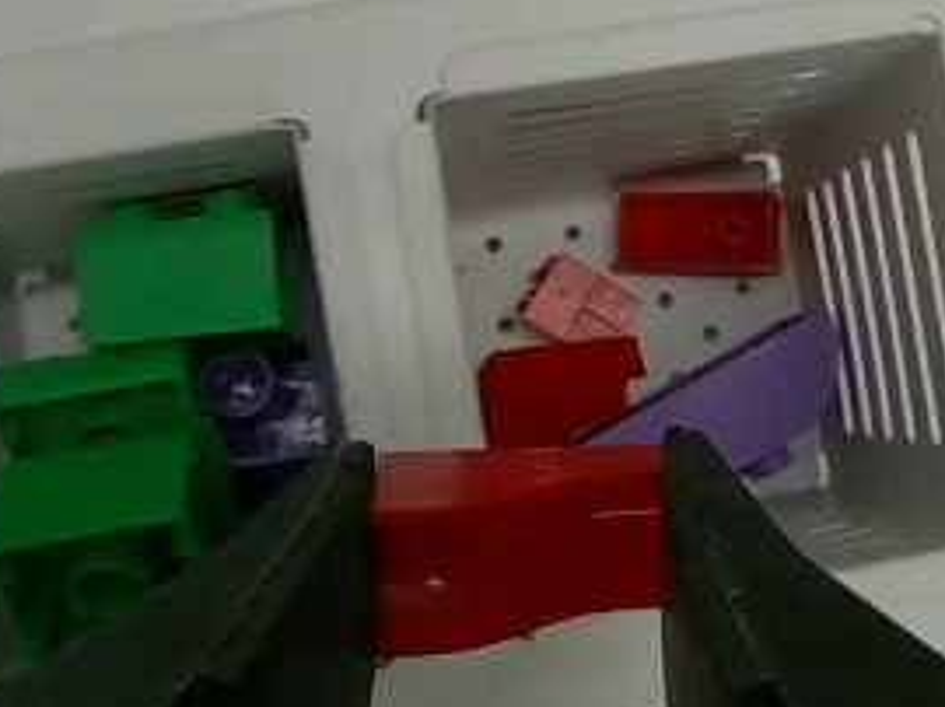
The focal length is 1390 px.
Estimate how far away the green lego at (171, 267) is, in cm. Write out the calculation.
Real span ≈ 3.2 cm
Edges: (77, 276), (279, 258)
Apparent span = √((279 − 77)² + (276 − 258)²) = 203 px
Depth = focal length × real span ÷ apparent span = 1390 × 3.2 ÷ 203 = 21.9 cm
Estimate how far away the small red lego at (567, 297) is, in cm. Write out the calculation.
Real span ≈ 2.1 cm
Edges: (536, 279), (623, 331)
Apparent span = √((623 − 536)² + (331 − 279)²) = 101 px
Depth = focal length × real span ÷ apparent span = 1390 × 2.1 ÷ 101 = 28.9 cm
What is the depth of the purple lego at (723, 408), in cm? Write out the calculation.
Real span ≈ 2.4 cm
Edges: (701, 370), (762, 475)
Apparent span = √((762 − 701)² + (475 − 370)²) = 121 px
Depth = focal length × real span ÷ apparent span = 1390 × 2.4 ÷ 121 = 27.6 cm
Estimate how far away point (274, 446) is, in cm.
25.0
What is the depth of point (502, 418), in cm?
27.6
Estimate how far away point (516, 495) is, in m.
0.144
